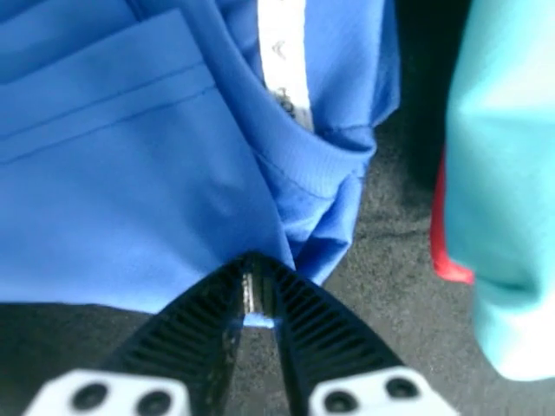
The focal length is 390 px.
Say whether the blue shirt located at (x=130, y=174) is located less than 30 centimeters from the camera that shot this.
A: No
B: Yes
B

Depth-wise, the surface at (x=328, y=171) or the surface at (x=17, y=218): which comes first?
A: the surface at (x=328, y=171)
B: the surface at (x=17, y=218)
A

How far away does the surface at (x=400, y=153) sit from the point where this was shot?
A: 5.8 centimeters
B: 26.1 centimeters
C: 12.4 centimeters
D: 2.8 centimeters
C

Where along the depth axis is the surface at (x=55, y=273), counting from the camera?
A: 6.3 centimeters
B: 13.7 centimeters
B

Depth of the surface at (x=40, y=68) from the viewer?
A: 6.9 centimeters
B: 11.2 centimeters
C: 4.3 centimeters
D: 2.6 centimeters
B

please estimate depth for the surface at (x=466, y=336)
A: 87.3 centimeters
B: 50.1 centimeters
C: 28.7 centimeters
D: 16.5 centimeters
D

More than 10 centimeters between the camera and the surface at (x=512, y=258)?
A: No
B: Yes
A

